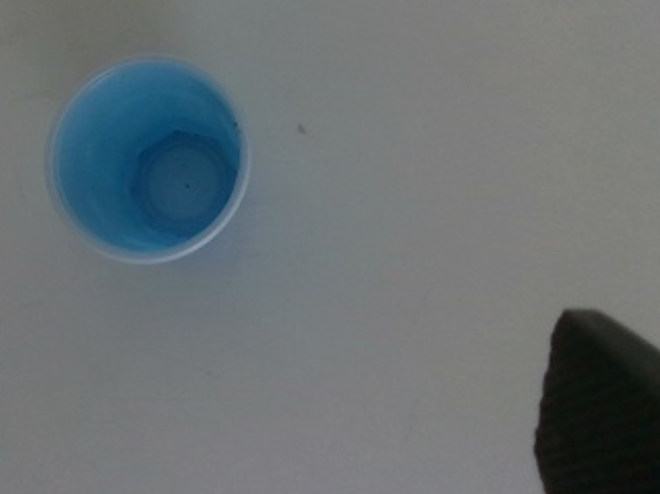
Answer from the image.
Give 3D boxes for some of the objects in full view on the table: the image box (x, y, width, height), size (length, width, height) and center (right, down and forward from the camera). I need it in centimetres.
1. blue plastic cup: [49, 57, 201, 207]; [7.0, 5.4, 8.3]; [-6.6, -3.0, 34.5] cm

